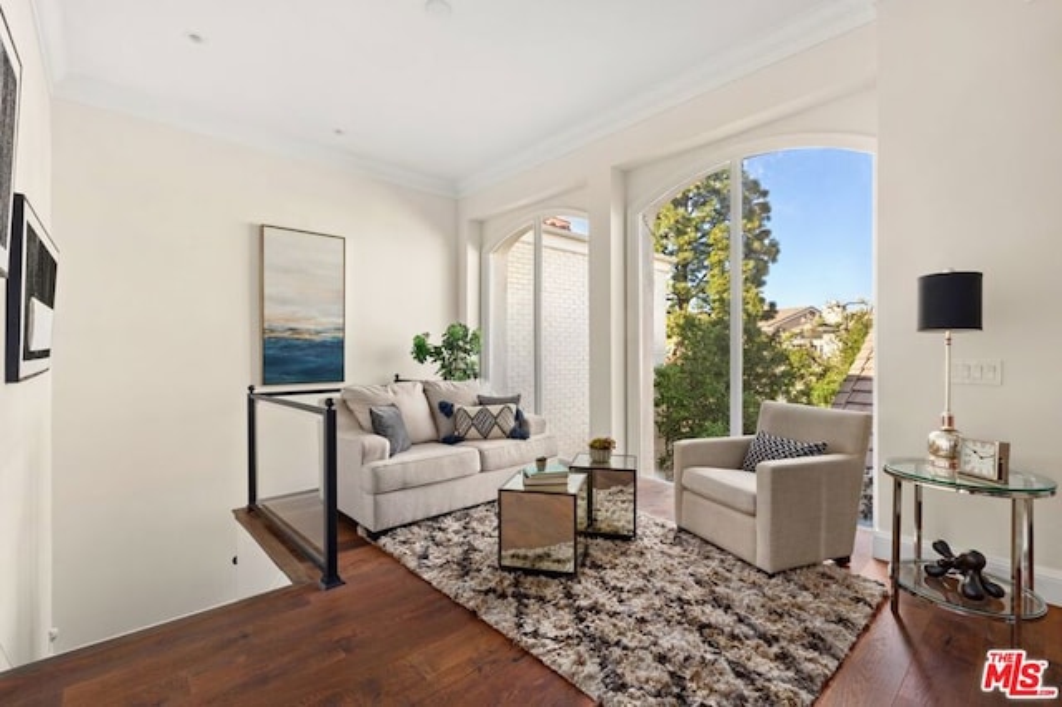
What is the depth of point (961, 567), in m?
2.16
